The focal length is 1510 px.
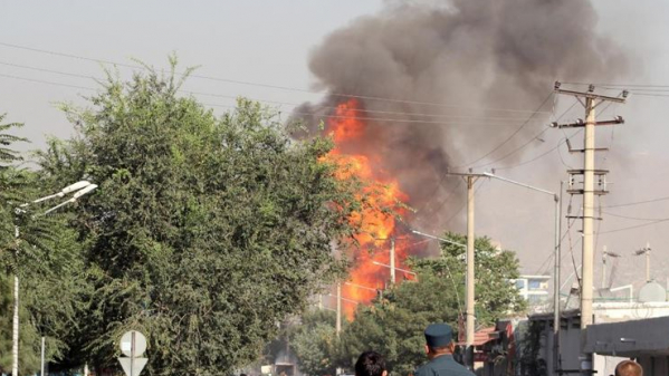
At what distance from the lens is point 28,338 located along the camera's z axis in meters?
41.3

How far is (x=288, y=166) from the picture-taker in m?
44.7

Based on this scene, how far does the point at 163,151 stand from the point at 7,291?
6.25 meters

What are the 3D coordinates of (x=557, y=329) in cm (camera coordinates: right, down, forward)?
(738, 469, 4984)

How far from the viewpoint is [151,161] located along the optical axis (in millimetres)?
41315

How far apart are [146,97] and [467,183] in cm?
2249

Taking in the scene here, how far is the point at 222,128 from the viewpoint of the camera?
44.6m

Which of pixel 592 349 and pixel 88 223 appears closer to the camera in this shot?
pixel 88 223

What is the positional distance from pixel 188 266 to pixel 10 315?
191 inches

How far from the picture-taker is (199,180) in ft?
138

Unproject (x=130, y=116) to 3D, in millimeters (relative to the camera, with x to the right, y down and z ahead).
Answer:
(-5788, -2024, 42754)

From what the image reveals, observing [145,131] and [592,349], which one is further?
[592,349]

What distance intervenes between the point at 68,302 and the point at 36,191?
7780 millimetres

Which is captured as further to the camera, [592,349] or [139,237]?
[592,349]

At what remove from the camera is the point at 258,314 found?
141 feet

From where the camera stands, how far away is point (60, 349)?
4570 centimetres

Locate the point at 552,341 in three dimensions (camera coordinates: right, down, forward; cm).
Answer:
(870, 616, 6024)

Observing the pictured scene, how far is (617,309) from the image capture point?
5757 centimetres

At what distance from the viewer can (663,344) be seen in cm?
4183

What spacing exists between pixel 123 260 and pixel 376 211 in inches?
358

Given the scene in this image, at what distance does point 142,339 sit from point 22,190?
172 inches
